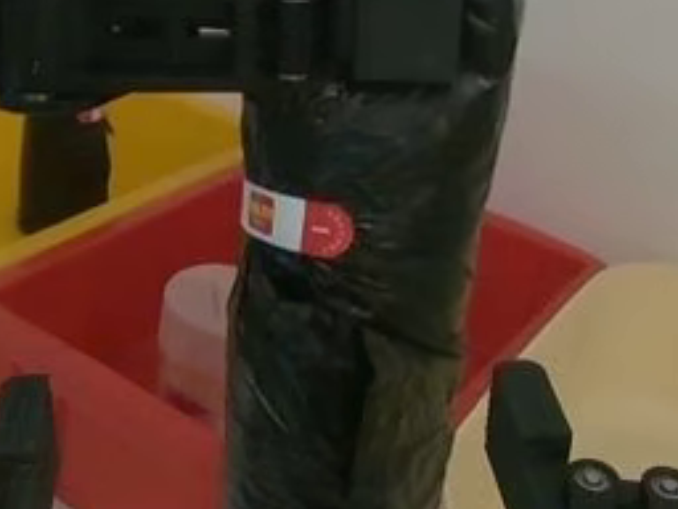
Input: Which is further off, the spot at x=607, y=383 or the spot at x=372, y=218?
Output: Between the spot at x=607, y=383 and the spot at x=372, y=218, the one lying at greater depth is the spot at x=607, y=383.
Input: What's the distance to the spot at x=54, y=377 from the camera position in meters?
Output: Relative to the camera, the spot at x=54, y=377 sits at a depth of 0.368 m.
Input: Quick check: how far is the spot at x=398, y=478 from the spot at x=607, y=383 in meters?
Output: The distance from the spot at x=398, y=478 to the spot at x=607, y=383 is 0.313 m.
Input: Tell me the distance from the camera to the spot at x=523, y=242. Answer in meters.
Output: From where the picture was taken, the spot at x=523, y=242 is about 0.527 m away.
Input: Compute the depth of the spot at x=613, y=385 in camera coordinates. Answer in meters.
Output: Relative to the camera, the spot at x=613, y=385 sits at a depth of 0.520 m.
Input: Estimate how far from the lens the spot at x=398, y=478 is. Answer in meters.
Output: The scene depth at the spot at x=398, y=478 is 0.227 m.
Input: Can you measure the spot at x=528, y=133 to the spot at x=613, y=385 in meters?
Output: Measured point to point, the spot at x=528, y=133 and the spot at x=613, y=385 are 0.142 m apart.
Input: how far away is the spot at x=528, y=133 from the camera in this shot
Answer in meters.
Output: As far as I can tell, the spot at x=528, y=133 is 0.575 m from the camera.
